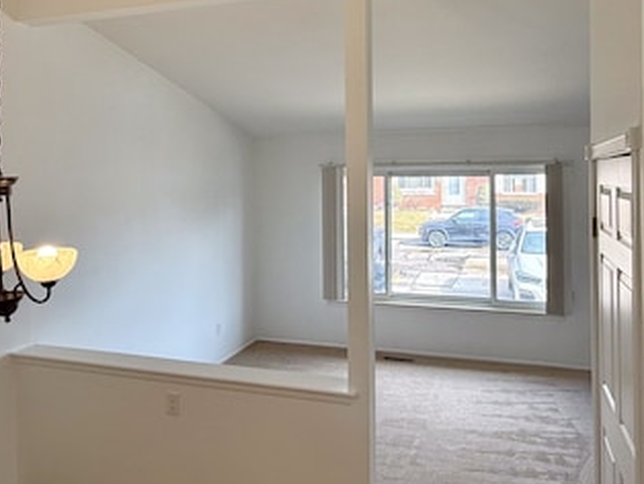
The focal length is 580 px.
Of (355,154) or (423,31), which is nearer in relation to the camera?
(355,154)

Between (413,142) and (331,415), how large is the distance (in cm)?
381

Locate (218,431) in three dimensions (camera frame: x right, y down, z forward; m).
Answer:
(-0.50, 0.91, 3.02)

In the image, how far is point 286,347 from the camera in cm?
655

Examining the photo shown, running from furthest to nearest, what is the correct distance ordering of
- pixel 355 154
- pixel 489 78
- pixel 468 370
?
pixel 468 370
pixel 489 78
pixel 355 154

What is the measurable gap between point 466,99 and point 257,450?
3.33m

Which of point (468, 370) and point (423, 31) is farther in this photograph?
point (468, 370)

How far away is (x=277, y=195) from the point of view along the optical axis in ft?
21.4

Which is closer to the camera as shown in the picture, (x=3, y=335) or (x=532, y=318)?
(x=3, y=335)

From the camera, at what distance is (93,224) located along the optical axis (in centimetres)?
410

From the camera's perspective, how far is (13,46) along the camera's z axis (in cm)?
329

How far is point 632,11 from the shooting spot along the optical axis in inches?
59.3

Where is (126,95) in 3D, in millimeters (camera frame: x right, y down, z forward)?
(-1471, -1128, 4346)

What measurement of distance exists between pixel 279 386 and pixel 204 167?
3197 mm

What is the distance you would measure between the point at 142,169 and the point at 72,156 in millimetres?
814

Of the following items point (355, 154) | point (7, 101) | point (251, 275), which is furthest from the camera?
point (251, 275)

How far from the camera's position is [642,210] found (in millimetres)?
1480

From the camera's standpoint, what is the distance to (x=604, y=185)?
2238mm

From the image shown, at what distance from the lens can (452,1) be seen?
10.8 feet

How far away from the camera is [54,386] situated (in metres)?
3.40

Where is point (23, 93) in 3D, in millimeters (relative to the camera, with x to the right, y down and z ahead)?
(-1740, -888, 3398)

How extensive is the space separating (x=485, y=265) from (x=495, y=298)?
0.35 meters

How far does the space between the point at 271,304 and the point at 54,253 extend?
460 cm
